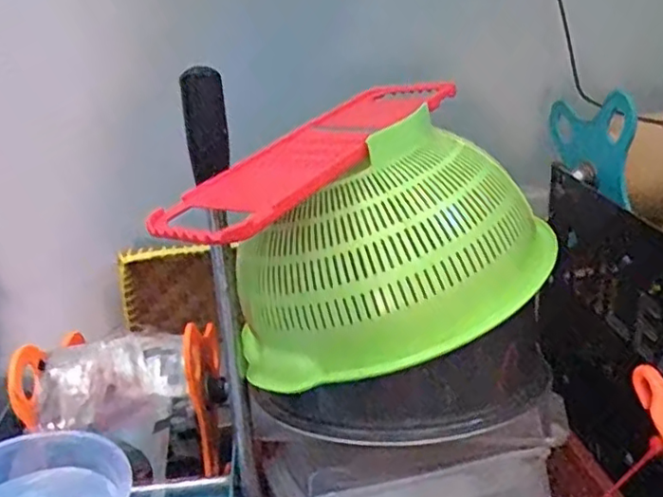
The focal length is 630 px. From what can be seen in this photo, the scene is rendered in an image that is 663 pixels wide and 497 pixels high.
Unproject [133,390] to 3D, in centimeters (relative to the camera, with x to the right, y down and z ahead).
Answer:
(-16.1, 11.5, 50.8)

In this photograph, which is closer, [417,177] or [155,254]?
[417,177]

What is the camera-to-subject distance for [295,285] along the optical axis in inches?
15.45

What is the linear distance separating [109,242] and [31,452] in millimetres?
456

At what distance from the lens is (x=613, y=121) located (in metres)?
0.52

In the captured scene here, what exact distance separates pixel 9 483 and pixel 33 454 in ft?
0.07

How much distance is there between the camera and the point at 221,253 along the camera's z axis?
420 millimetres

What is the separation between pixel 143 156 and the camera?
2.119 ft

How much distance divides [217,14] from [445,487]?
15.08 inches

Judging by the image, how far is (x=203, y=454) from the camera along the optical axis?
0.54 m

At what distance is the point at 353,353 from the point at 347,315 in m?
0.02

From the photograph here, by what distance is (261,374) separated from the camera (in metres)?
0.43

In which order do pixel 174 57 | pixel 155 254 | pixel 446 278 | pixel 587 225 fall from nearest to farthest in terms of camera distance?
1. pixel 446 278
2. pixel 174 57
3. pixel 587 225
4. pixel 155 254

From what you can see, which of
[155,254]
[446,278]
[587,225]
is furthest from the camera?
[155,254]

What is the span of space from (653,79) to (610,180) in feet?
0.87

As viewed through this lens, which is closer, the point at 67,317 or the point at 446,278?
the point at 446,278

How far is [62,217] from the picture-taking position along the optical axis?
675mm

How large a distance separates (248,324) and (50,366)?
0.685 ft

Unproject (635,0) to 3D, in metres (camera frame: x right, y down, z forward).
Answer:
(0.320, -0.262, 0.661)

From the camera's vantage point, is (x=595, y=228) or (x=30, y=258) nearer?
(x=595, y=228)

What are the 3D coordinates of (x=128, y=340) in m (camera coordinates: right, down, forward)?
(-0.175, 0.080, 0.541)

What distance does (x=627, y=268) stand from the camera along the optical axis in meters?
0.49

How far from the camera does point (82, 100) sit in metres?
0.43
